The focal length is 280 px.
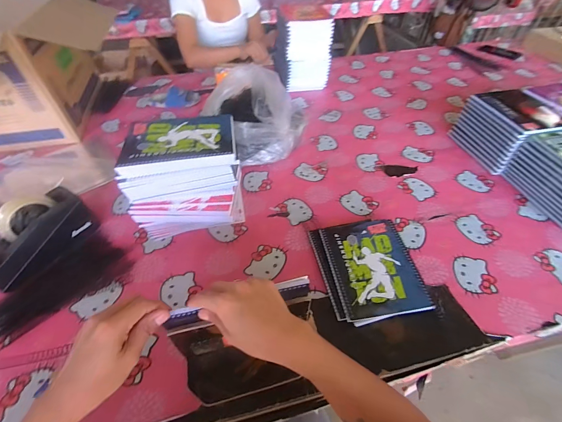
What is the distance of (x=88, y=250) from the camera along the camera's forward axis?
58.8cm

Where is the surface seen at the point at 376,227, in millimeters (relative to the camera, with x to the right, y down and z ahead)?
(204, 35, 600)

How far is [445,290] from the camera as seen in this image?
0.53 m

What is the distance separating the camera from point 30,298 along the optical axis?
0.53 metres

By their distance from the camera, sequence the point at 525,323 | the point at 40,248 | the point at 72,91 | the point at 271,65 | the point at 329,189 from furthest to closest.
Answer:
the point at 271,65
the point at 72,91
the point at 329,189
the point at 40,248
the point at 525,323

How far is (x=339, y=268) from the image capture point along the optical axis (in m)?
0.54

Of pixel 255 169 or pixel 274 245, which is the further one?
pixel 255 169

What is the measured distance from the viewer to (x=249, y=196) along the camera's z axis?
702 mm

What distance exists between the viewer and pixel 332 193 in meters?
0.71

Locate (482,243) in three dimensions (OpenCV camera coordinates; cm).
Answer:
(43.5, 6.9, 60.8)

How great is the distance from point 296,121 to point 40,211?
24.17 inches

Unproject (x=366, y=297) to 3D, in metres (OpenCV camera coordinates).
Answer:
(0.153, 0.154, 0.503)

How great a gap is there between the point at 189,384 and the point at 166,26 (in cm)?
208.4

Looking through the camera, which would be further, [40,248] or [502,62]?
[502,62]

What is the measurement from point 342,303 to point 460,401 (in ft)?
3.84

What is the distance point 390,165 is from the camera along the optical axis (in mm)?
773

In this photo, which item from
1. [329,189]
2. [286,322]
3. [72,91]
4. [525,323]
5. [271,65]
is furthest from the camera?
[271,65]

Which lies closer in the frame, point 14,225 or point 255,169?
point 14,225

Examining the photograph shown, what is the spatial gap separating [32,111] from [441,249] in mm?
1100

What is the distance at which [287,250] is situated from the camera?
1.954ft

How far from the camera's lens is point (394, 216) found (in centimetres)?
65.4

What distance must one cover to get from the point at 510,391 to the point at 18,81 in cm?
204.1

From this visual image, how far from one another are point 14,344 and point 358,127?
0.96m
